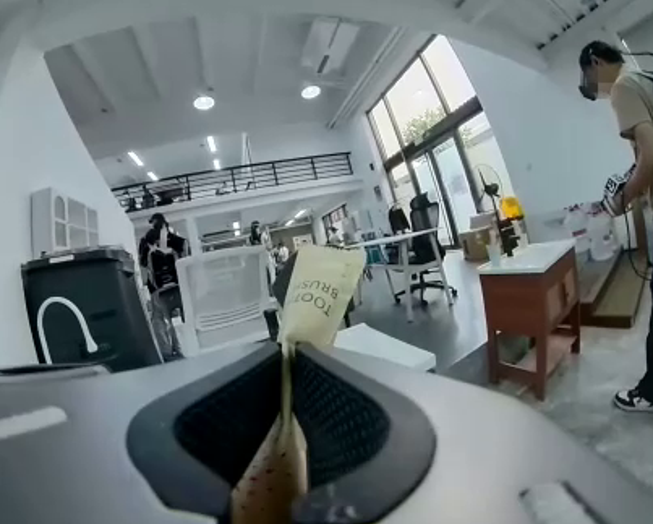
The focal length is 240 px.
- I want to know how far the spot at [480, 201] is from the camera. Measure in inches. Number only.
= 163.4
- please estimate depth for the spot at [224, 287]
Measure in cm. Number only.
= 110.9
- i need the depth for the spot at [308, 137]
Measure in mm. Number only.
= 6726
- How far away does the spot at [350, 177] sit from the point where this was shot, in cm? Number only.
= 685.8
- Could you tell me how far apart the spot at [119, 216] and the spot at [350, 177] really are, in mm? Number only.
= 5881
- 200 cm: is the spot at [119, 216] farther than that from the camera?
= Yes
